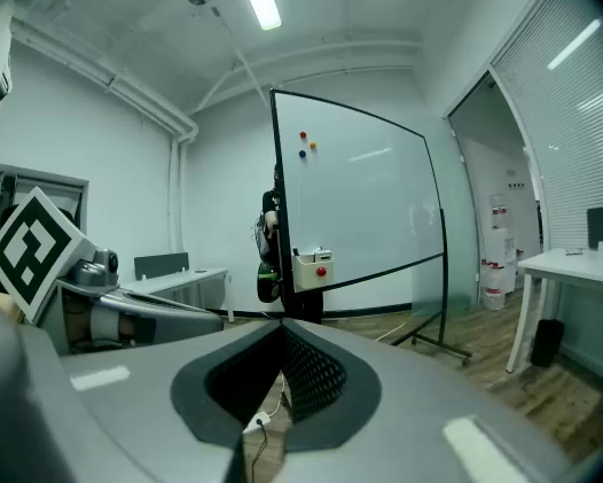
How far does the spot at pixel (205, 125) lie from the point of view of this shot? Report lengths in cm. About 215.4 centimetres
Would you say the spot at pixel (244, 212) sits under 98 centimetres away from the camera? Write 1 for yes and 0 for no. 0
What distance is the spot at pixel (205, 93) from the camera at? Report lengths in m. About 1.799 metres
